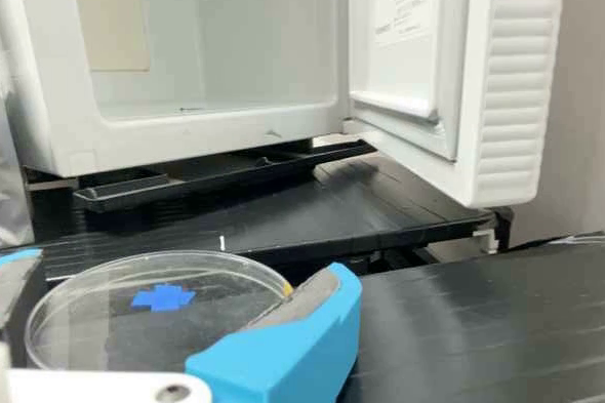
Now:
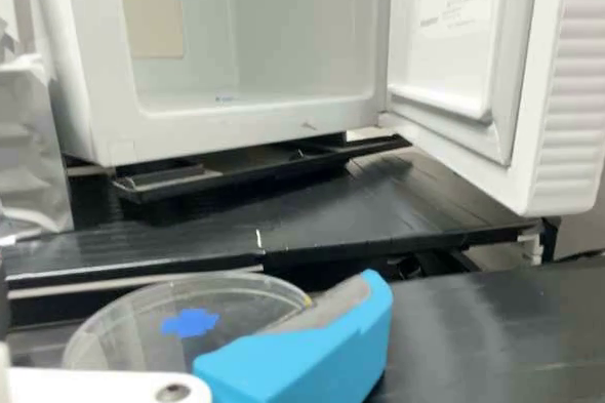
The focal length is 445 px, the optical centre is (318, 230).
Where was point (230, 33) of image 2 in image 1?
[195, 46]
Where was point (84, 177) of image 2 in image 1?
[48, 192]
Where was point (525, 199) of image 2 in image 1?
[470, 191]
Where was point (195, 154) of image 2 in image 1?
[158, 163]
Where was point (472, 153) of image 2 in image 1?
[425, 152]
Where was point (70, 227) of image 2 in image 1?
[30, 239]
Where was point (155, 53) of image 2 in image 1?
[119, 67]
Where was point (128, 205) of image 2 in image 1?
[90, 216]
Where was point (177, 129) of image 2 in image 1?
[139, 139]
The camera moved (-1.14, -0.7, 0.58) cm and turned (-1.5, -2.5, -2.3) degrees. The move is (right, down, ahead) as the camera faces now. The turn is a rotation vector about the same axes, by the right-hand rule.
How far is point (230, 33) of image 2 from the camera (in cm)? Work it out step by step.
Match in image 1: (195, 46)
Lens distortion: small
With the camera's turn undone = (195, 46) rotated by (1.5, 2.5, 2.3) degrees = (222, 30)
Shift in x = 222 − 230 = -8 px, too small to triangulate
Depth by eye ≈ 62.8 cm
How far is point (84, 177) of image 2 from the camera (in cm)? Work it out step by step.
Match in image 1: (48, 192)
Lens distortion: small
With the camera's turn undone = (48, 192) rotated by (1.5, 2.5, 2.3) degrees = (75, 171)
Shift in x = 75 − 84 = -9 px, too small to triangulate
Depth by eye ≈ 44.3 cm
